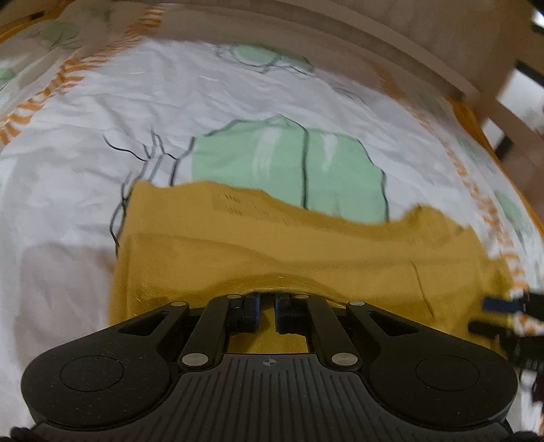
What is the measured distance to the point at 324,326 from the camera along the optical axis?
7.8cm

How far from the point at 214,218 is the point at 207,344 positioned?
4.87 inches

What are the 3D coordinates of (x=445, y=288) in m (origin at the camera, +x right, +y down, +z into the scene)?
(0.159, 0.054, 0.183)

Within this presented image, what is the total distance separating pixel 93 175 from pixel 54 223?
0.188 feet

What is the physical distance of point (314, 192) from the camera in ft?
0.797

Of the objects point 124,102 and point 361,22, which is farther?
point 361,22

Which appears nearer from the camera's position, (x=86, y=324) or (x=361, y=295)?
(x=86, y=324)

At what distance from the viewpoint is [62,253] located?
0.414 ft

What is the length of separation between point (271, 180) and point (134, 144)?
143 mm

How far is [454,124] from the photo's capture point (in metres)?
0.646

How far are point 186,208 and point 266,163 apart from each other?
0.103 meters

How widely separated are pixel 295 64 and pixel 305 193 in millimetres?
440

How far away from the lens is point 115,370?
51 millimetres

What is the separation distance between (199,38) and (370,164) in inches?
23.67

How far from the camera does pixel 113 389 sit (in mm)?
44

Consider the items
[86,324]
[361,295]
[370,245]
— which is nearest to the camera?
[86,324]

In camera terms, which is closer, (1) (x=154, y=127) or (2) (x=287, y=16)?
(1) (x=154, y=127)

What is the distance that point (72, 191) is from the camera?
6.20 inches

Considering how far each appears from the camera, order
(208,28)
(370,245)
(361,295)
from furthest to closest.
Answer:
(208,28) → (370,245) → (361,295)

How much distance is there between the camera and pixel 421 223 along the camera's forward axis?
242 mm

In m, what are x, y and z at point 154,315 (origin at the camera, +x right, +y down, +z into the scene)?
(-0.042, 0.032, 0.083)

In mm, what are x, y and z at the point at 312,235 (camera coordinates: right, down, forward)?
(34, 5, 193)

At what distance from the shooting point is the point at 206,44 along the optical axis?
0.503m
